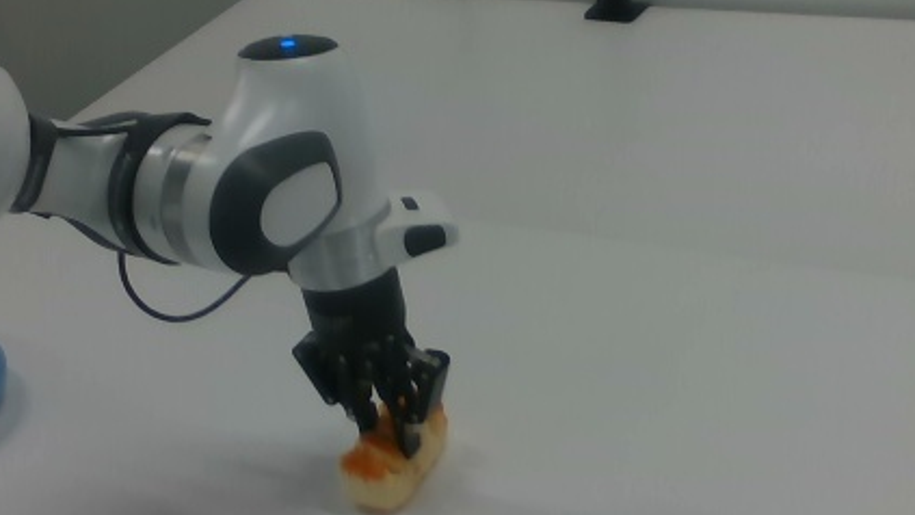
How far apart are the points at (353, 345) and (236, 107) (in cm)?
21.4
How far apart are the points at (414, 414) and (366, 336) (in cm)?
8.4
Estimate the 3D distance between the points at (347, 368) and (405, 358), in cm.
5.2
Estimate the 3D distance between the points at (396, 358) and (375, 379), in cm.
3.0
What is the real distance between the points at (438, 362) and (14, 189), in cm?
39.4
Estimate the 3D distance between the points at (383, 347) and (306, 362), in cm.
8.5
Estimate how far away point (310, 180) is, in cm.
85.7
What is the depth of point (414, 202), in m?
0.974
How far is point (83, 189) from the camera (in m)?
0.874
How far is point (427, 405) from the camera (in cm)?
100.8
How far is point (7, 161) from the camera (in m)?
0.675
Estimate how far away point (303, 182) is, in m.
0.853
